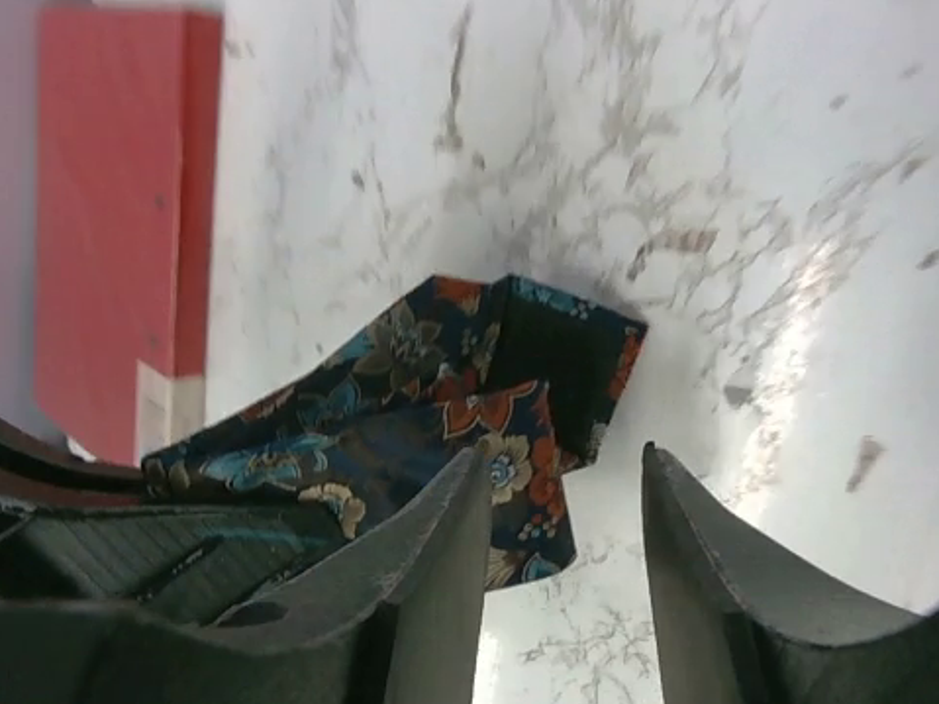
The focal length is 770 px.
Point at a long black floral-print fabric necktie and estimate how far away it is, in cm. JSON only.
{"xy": [510, 365], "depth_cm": 29.6}
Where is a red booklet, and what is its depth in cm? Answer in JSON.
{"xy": [128, 73], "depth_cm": 46.5}
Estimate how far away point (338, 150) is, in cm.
38.8
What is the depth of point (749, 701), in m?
0.061
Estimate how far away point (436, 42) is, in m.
0.344
